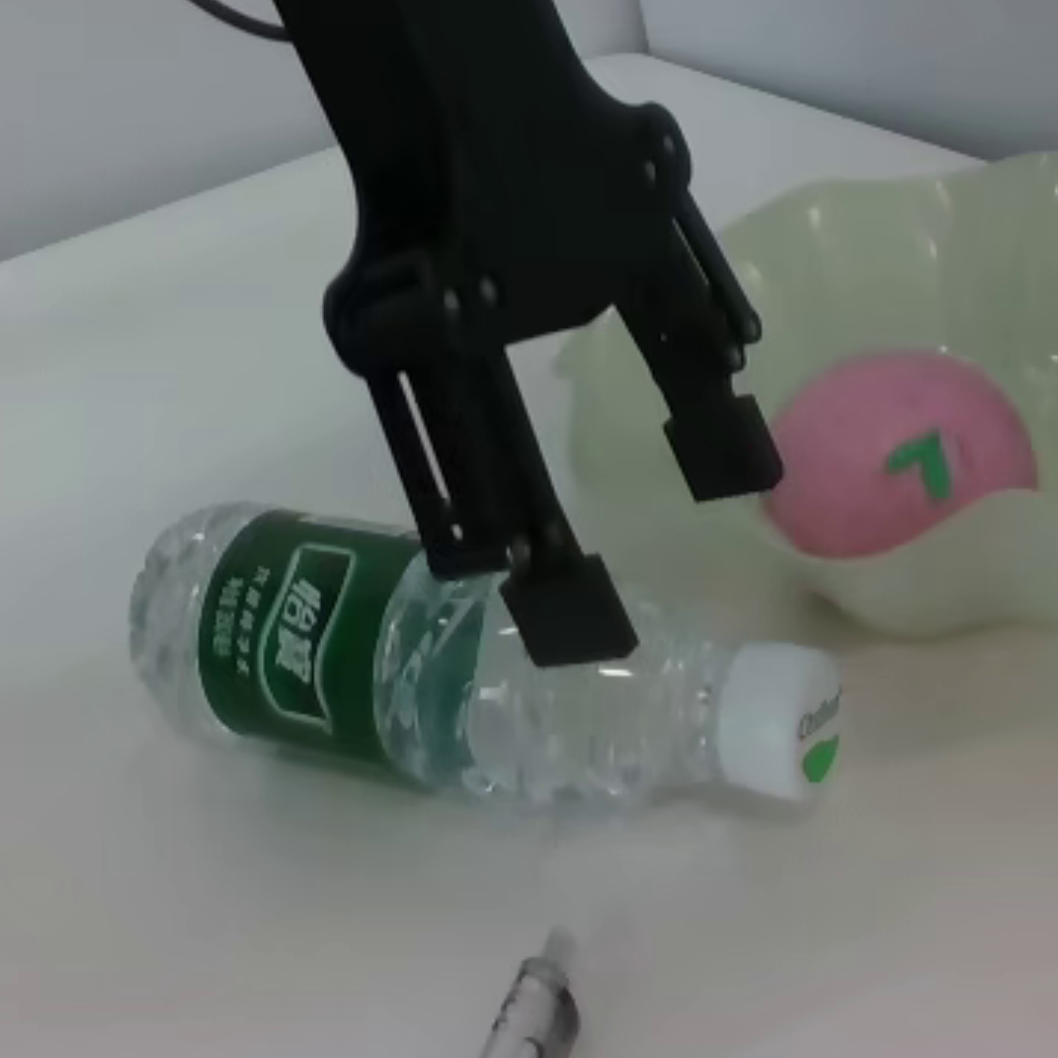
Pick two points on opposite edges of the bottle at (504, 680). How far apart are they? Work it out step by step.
True size ≈ 18.0 cm
Endpoints: (130, 597), (836, 754)
Size in pixels = √((836 - 130)² + (754 - 597)²) = 723 px
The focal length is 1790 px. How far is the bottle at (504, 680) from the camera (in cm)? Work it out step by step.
Distance from the camera = focal length × true size / size in pixels = 1790 × 18.0 / 723 = 44.6 cm
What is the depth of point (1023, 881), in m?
0.37
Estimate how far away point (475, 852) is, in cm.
41.7
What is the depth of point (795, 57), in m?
0.84
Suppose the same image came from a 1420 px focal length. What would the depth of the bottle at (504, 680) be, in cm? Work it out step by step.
Distance from the camera = focal length × true size / size in pixels = 1420 × 18.0 / 723 = 35.4 cm
